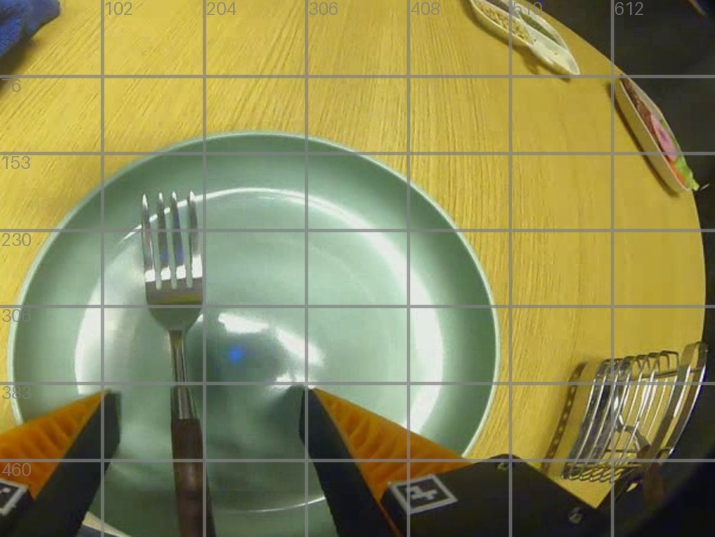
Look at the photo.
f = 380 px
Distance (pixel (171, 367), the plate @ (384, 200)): 12 centimeters.
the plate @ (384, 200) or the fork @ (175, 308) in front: The fork.
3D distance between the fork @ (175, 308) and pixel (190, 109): 12 centimeters.
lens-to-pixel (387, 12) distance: 27 centimeters.
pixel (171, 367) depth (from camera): 13 centimeters.
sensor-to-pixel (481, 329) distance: 17 centimeters.
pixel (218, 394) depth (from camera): 14 centimeters.
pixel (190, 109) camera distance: 17 centimeters.
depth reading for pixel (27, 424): 8 centimeters.
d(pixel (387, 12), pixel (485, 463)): 36 centimeters.
